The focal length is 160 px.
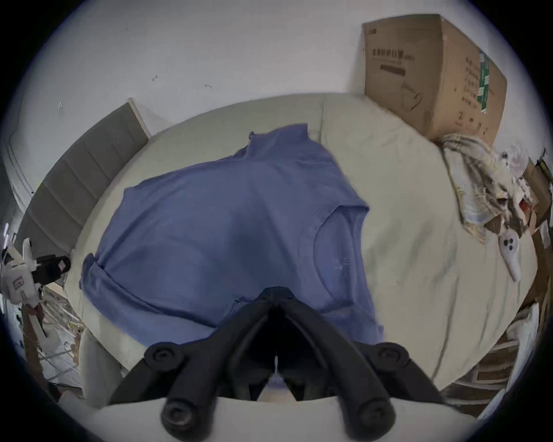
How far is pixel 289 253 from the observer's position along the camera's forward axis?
0.199m

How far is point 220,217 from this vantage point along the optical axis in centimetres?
24.6

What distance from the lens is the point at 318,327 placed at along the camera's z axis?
0.202 ft

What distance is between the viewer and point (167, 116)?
0.808 m

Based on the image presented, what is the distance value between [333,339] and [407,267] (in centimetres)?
18.6

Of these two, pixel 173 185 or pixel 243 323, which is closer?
pixel 243 323

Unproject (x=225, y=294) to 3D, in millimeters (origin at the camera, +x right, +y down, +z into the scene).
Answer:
(-63, 90, 181)

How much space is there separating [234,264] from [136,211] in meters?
0.295

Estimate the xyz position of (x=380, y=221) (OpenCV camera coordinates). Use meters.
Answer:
(0.155, 0.000, 0.212)

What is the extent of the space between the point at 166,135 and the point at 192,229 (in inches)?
33.78

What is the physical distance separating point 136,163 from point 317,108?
85.5 centimetres

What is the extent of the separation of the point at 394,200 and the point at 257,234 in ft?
0.756

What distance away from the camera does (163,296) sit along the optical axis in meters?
0.183

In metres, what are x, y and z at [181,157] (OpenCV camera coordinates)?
(-0.310, -0.207, 0.450)

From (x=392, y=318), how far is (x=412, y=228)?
13.9cm

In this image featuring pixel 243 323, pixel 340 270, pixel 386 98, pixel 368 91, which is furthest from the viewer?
pixel 368 91

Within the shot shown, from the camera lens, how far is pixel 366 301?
0.502 ft

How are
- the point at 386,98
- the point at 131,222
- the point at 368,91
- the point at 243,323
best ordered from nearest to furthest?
1. the point at 243,323
2. the point at 131,222
3. the point at 386,98
4. the point at 368,91

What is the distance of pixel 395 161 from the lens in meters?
0.286

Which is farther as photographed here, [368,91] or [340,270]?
[368,91]

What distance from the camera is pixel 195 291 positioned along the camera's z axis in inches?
7.29

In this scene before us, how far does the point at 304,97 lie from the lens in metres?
0.658

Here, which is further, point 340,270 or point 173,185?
point 173,185
